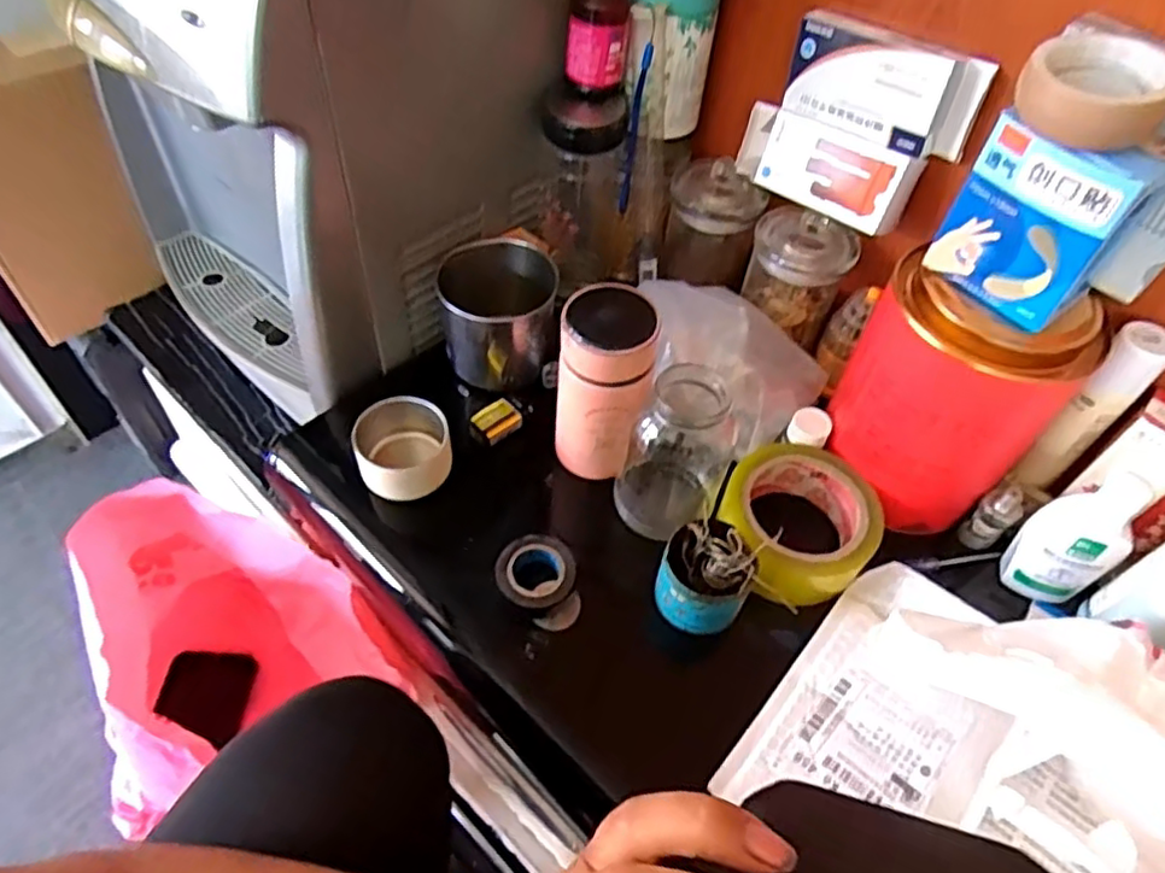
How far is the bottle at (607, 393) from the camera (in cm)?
51.2
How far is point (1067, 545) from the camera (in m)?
0.46
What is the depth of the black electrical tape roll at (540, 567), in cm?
48.8
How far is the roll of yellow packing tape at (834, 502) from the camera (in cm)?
51.0
